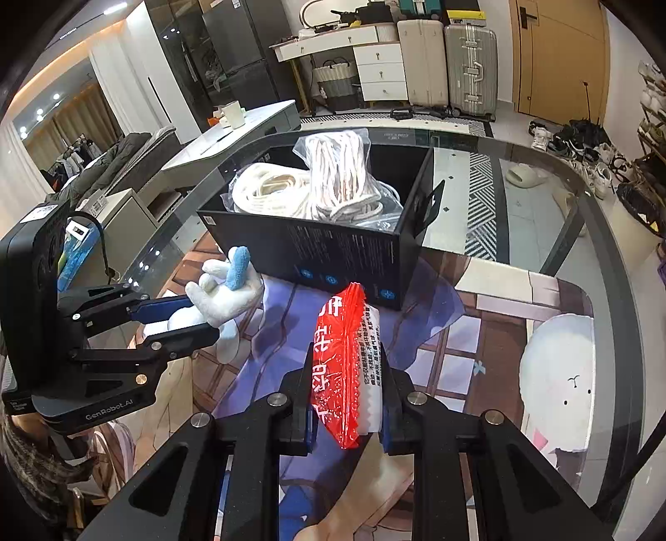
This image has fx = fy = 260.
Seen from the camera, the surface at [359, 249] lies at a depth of 5.8 inches.
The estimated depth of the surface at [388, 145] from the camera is 7.7 inches.
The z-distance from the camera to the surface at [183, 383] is 6.9 inches.
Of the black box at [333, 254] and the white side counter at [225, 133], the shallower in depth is the black box.
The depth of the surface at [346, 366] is 3.1 inches.
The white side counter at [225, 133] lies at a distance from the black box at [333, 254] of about 46.5 inches.
